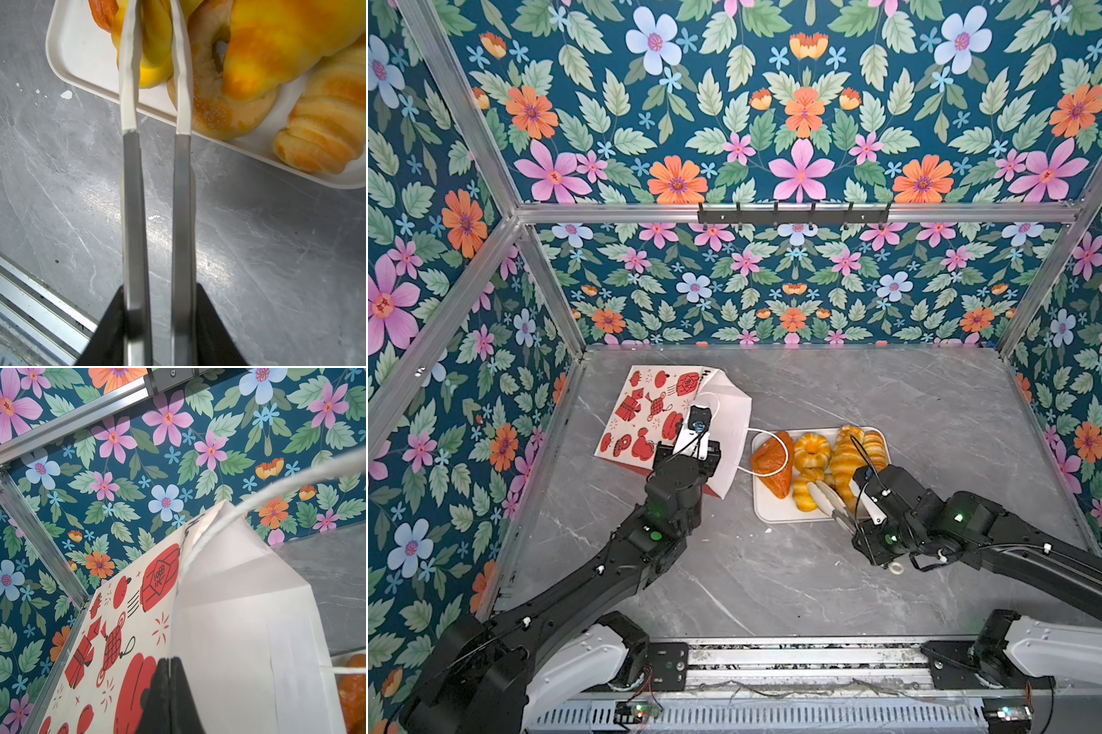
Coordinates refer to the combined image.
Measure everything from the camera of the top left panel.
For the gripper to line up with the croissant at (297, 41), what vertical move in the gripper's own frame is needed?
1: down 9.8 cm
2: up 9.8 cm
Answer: 2
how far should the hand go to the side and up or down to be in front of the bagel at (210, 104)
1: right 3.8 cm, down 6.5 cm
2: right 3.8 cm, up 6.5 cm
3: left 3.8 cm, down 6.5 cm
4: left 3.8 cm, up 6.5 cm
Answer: 2
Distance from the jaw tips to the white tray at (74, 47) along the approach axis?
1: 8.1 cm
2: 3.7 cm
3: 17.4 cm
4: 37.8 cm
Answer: 3
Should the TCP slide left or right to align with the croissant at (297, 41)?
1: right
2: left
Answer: 1
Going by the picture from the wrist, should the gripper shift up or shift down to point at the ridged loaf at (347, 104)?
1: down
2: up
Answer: 2
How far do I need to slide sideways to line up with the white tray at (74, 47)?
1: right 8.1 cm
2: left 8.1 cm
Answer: 2
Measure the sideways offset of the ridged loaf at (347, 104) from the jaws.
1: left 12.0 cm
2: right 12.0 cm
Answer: 2
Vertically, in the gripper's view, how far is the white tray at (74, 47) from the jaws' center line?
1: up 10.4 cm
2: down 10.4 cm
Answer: 1
